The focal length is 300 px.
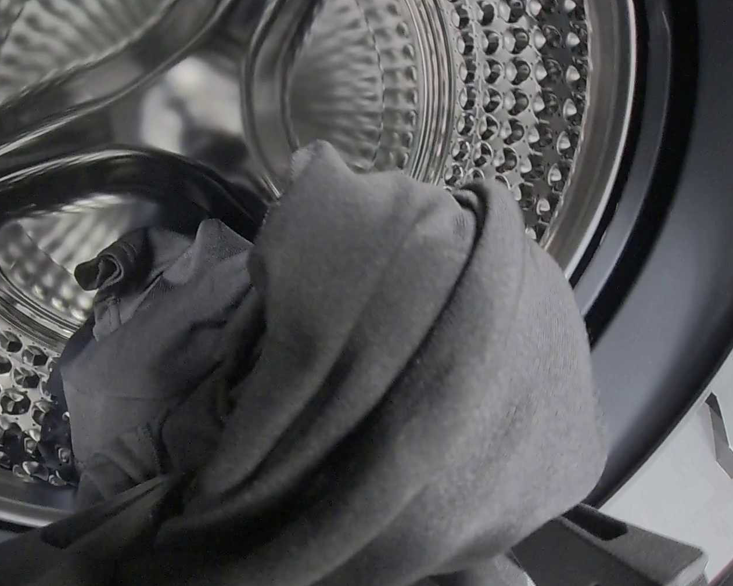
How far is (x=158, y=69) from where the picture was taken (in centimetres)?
15.0

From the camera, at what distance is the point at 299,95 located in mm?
222

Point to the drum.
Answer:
[60, 52]

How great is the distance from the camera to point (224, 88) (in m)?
0.179

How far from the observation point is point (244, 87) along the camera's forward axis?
0.184m

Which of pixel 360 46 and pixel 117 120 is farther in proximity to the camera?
pixel 360 46

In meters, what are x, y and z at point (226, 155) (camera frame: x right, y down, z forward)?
(-0.104, -0.108, 0.207)

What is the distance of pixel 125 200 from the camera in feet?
0.609

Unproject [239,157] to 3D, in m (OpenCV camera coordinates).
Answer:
(-0.095, -0.107, 0.211)

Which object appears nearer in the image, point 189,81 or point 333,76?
point 189,81

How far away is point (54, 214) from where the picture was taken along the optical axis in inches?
6.37

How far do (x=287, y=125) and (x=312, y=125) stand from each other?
0.091 ft

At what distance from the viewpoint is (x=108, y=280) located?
0.126 m

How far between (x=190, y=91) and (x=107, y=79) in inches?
2.43

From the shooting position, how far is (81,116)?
0.140 metres

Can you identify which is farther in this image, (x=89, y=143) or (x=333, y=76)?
(x=333, y=76)

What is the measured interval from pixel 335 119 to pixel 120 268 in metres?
0.222

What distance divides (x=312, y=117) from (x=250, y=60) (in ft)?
0.243
